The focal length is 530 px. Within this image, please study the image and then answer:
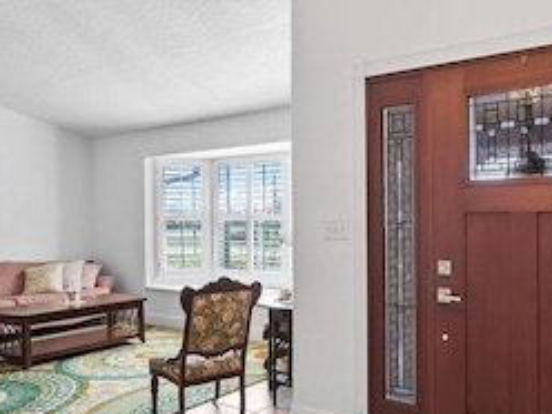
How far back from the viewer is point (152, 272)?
24.5 feet

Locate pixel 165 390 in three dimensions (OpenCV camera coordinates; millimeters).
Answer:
(-799, 1438, 4249)

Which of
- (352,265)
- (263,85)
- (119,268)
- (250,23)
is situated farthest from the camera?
(119,268)

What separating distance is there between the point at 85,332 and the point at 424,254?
435cm

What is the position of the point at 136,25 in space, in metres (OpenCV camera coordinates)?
(-1.02, -1.41, 4.59)

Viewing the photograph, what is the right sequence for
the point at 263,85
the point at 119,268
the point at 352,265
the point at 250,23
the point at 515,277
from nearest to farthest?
the point at 515,277
the point at 352,265
the point at 250,23
the point at 263,85
the point at 119,268

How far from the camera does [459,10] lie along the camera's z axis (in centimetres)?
265

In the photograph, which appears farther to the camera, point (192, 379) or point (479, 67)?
point (192, 379)

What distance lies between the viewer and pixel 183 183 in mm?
7385

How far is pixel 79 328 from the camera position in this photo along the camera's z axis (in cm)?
615

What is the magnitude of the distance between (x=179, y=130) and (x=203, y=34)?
2624mm

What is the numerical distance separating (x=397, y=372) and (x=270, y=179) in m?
3.93

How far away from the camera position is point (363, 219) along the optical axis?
9.83 ft

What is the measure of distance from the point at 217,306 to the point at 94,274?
4555 millimetres

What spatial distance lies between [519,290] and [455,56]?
1221 mm

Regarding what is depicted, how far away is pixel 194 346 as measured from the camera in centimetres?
337

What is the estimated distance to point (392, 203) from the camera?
9.64ft

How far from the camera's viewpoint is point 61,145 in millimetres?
7979

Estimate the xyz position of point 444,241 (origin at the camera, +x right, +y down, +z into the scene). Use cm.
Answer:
(90, 19, 268)

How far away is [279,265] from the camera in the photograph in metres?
6.40

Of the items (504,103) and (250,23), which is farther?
(250,23)

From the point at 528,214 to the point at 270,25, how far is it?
2646 mm

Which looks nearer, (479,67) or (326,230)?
(479,67)
